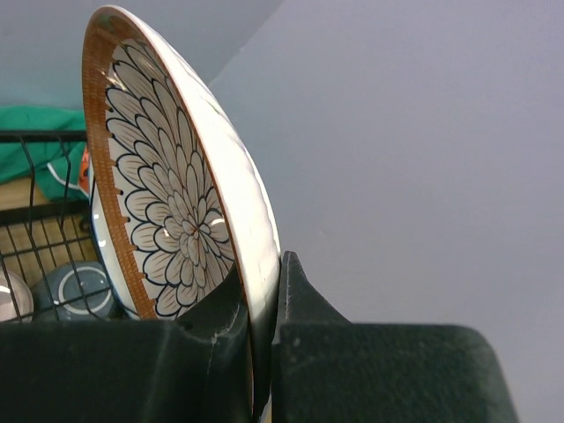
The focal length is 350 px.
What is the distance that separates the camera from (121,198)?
8.98 inches

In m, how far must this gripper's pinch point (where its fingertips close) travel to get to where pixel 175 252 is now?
0.101

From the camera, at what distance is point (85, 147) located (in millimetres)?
424

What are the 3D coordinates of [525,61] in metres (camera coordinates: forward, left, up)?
(0.332, -0.234, 0.148)

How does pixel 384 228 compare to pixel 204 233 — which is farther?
pixel 384 228

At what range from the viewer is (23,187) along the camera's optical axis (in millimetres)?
453

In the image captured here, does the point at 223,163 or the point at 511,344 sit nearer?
the point at 223,163

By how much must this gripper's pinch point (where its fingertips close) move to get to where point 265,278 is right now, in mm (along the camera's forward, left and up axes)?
(-50, -1, 1)

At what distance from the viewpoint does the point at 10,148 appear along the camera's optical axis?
0.413m

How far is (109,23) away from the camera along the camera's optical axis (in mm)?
148

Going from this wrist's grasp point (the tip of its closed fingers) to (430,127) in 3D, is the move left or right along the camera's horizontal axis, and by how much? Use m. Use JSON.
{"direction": "right", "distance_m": 0.176}

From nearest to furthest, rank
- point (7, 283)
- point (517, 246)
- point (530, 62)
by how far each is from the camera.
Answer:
point (7, 283)
point (530, 62)
point (517, 246)

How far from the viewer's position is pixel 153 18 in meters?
0.414

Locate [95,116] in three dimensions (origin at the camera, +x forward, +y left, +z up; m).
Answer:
(0.206, 0.114, 0.058)

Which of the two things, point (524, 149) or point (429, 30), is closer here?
point (524, 149)

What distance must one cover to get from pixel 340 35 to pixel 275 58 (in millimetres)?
110

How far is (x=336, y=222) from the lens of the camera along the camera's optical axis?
0.507 meters

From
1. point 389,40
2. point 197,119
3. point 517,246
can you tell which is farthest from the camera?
point 389,40

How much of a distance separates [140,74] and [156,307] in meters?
0.144

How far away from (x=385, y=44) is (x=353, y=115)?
9.1cm

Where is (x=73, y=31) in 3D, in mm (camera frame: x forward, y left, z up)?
(384, 237, 204)

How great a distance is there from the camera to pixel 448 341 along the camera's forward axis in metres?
0.033

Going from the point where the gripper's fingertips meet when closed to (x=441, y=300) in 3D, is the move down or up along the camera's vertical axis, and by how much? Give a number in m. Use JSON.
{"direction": "down", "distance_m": 0.090}

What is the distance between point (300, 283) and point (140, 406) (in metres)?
0.071

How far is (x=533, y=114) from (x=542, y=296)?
0.626 feet

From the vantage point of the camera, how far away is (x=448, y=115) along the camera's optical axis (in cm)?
38.5

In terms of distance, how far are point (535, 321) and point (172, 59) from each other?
44.0 cm
